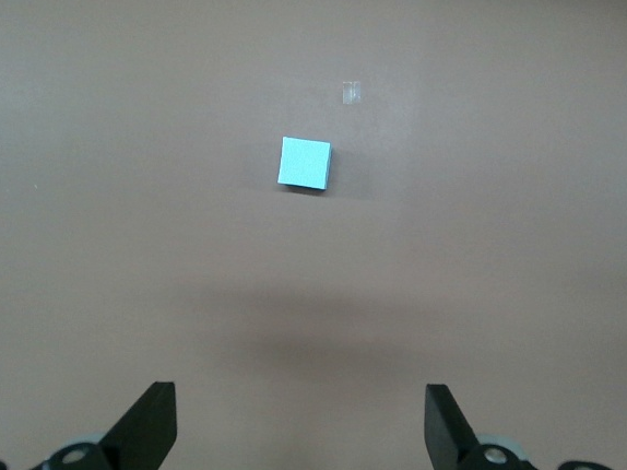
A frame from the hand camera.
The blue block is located 42.5 centimetres from the end effector's fingertips.
